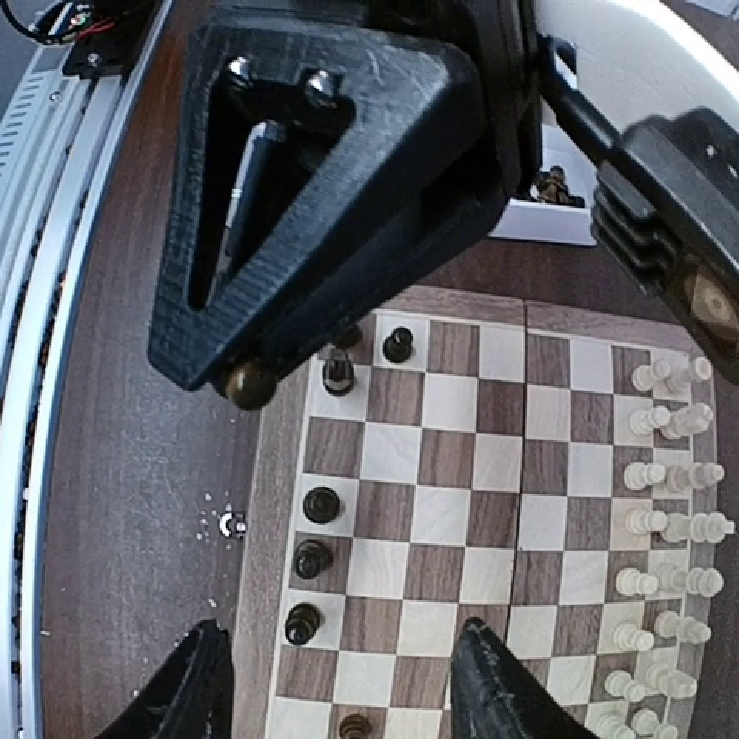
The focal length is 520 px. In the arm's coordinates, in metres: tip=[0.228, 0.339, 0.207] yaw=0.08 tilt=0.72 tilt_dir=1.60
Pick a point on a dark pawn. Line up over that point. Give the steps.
Dark pawn: at (304, 619)
Where the gripper would land: (324, 573)
Gap right in the picture ≈ -0.010 m
Gap up in the picture ≈ -0.023 m
Picture right, in the arm's axes = (cos(yaw), sin(yaw)) = (cos(0.08), sin(0.08)) = (0.997, 0.080)
Picture up, in the arm's axes = (-sin(yaw), cos(yaw)) = (-0.080, 0.997)
Move = gap right * picture right + gap up * picture up = -0.010 * (0.997, 0.080) + (-0.023) * (-0.080, 0.997) = (-0.008, -0.024) m
Goal = tip + move = (0.228, 0.339) + (-0.008, -0.024) = (0.220, 0.315) m
Distance to move = sqrt((-0.008)^2 + (-0.024)^2) = 0.025 m
Already lined up (within 0.02 m)? 0.025 >= 0.02, so no
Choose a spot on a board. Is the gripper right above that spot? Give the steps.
Board: at (471, 458)
Where the gripper would land: (324, 573)
Gap right in the picture ≈ 0.079 m
Gap up in the picture ≈ 0.058 m
Picture right, in the arm's axes = (cos(yaw), sin(yaw)) = (cos(0.08), sin(0.08)) = (0.997, 0.080)
Picture up, in the arm's axes = (-sin(yaw), cos(yaw)) = (-0.080, 0.997)
Move = gap right * picture right + gap up * picture up = 0.079 * (0.997, 0.080) + 0.058 * (-0.080, 0.997) = (0.074, 0.064) m
Goal = tip + move = (0.228, 0.339) + (0.074, 0.064) = (0.302, 0.403) m
Distance to move = sqrt(0.074^2 + 0.064^2) = 0.098 m
Lined up (within 0.02 m)? 0.098 >= 0.02, so no
